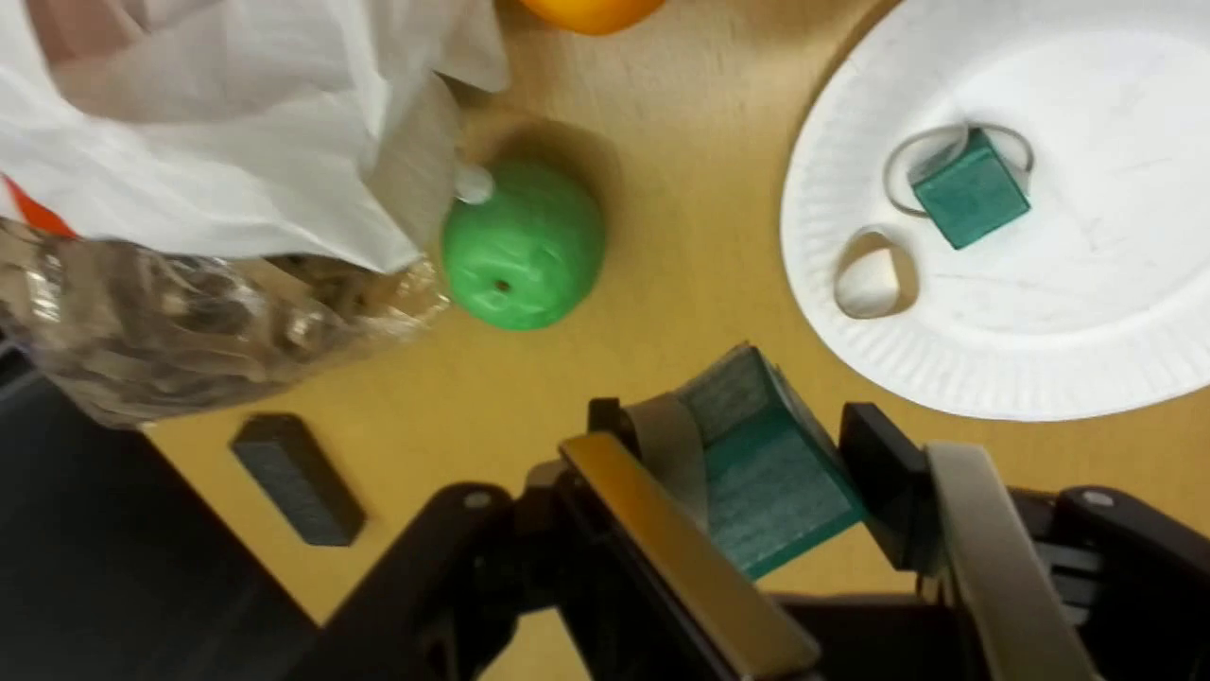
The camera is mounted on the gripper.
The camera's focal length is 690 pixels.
Measured across, the dark bar @ (298, 481) comes to 6.1 cm.
The distance from the camera to the plate @ (1087, 351) comes out to 33.7 cm.
A ruler laid along the dark bar @ (298, 481) would read about 13.8 cm.
The green fruit @ (525, 250) is at a depth of 32.0 cm.
The distance from the camera to the green block @ (785, 502) is 14.6 cm.
